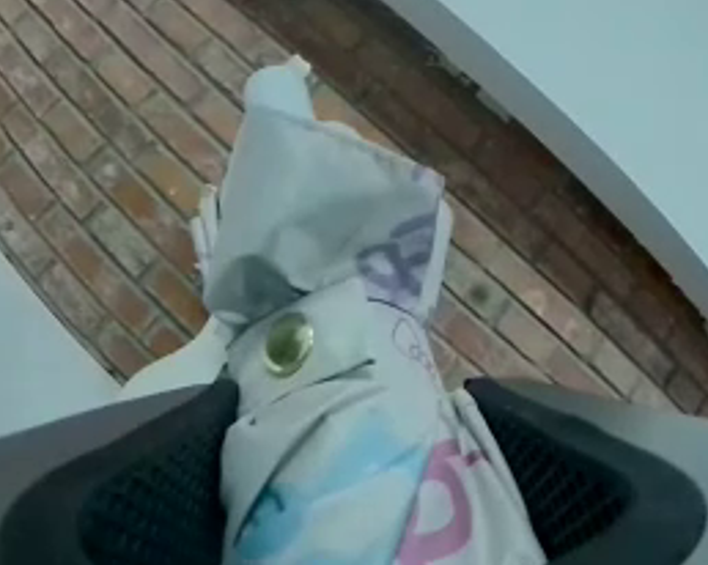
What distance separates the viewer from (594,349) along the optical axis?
62.6 cm

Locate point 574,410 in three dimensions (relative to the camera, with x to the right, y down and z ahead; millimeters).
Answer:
(51, 32, 92)

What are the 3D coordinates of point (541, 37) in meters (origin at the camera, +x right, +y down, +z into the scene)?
(0.239, -0.295, 0.425)

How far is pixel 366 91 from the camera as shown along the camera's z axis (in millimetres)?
546

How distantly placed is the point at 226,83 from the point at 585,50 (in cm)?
49.7

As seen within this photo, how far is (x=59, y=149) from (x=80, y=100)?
8.1 cm

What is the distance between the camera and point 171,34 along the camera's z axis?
0.507m

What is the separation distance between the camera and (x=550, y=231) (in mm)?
597

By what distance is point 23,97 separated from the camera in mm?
492

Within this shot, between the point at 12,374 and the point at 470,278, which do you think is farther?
the point at 470,278

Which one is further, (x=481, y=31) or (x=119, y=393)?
(x=119, y=393)

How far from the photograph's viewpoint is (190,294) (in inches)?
21.87

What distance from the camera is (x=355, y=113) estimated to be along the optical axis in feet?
1.801

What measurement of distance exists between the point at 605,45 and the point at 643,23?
92 mm

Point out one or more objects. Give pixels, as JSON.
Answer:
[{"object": "umbrella", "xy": [347, 555]}]

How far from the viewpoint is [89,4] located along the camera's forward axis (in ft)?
1.589

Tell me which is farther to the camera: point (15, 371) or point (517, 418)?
point (15, 371)

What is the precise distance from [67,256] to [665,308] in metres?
0.957
